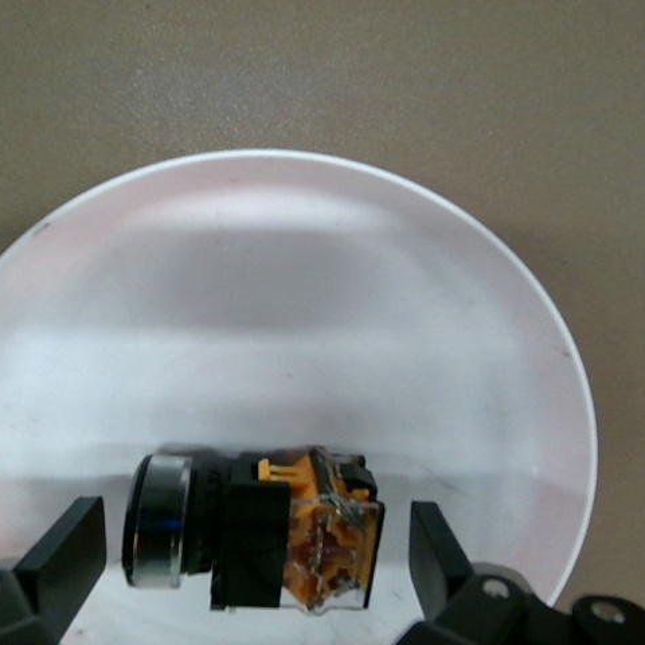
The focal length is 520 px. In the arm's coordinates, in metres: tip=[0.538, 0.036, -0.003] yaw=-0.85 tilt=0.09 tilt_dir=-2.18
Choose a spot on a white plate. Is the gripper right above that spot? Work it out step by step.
White plate: at (253, 298)
Spot straight below the gripper: (262, 513)
Gap right in the image ≈ -0.001 m
Gap up in the image ≈ 0.069 m
Image right, in the arm's axes = (cos(yaw), sin(yaw)) = (cos(-0.85), sin(-0.85)) = (0.660, -0.751)
Image up, in the arm's axes = (-sin(yaw), cos(yaw)) = (0.751, 0.660)
Move = gap right × image right + gap up × image up = -0.001 × (0.660, -0.751) + 0.069 × (0.751, 0.660) = (0.051, 0.046) m
New position = tip + move = (0.538, 0.036) + (0.051, 0.046) = (0.589, 0.082) m
Distance to move = √(0.051² + 0.046²) = 0.069 m
Lined up (within 0.02 m)? 0.069 ≥ 0.02, so no
